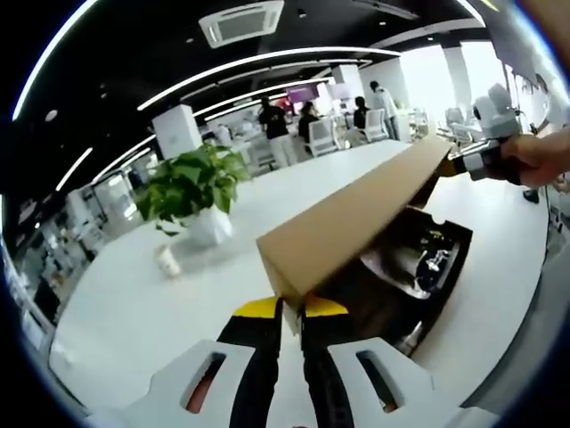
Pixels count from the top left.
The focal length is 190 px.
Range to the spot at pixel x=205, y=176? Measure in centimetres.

About 45.6 centimetres

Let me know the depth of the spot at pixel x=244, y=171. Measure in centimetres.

About 59.4 centimetres

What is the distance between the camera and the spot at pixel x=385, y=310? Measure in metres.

About 0.213 metres

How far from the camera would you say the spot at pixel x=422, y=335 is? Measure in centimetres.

About 18.0 centimetres

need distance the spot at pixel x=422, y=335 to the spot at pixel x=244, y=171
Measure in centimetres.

About 62.2 centimetres

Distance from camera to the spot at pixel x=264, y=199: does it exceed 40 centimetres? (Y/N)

Y

